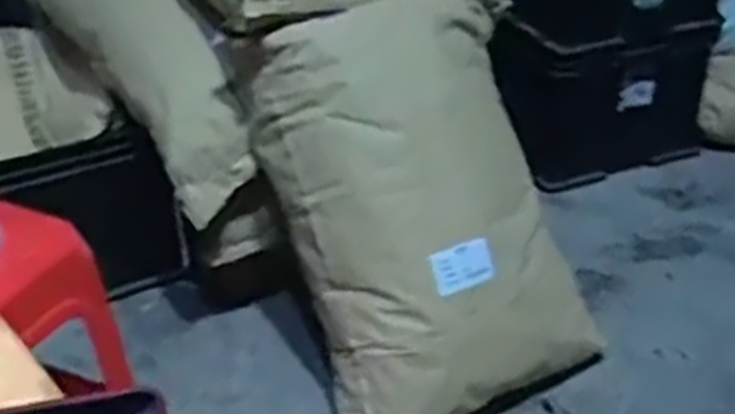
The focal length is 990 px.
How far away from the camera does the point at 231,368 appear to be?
1692 millimetres

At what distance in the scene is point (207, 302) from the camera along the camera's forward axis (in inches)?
72.06

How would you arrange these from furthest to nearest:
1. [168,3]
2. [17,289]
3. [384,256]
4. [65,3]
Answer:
[65,3]
[168,3]
[384,256]
[17,289]

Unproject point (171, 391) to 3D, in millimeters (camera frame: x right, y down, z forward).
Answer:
(-324, 306, 1661)

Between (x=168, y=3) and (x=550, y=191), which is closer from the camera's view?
(x=168, y=3)

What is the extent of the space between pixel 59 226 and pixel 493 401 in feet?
2.331

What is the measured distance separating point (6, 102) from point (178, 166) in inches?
21.86

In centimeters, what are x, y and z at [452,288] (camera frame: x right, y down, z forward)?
(12.1, 11.5, 139.8)

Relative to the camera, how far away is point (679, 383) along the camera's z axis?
5.330 ft

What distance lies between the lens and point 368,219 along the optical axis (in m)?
1.376

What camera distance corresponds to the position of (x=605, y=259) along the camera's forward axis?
187.2cm

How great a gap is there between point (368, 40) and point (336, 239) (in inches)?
11.63

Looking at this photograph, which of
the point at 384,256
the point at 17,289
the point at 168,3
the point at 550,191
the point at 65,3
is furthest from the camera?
the point at 550,191

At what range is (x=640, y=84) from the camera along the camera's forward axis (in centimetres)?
205.0

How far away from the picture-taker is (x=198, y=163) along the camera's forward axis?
149.9 cm

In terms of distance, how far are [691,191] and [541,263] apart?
763mm

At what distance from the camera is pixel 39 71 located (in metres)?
1.898

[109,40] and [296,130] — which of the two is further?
[109,40]

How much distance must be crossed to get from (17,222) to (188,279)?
750 mm

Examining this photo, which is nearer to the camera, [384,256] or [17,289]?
[17,289]

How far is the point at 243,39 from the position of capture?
1.377m

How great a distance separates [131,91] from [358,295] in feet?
1.758

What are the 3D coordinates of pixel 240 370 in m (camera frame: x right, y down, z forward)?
(-0.214, 0.276, 1.687)
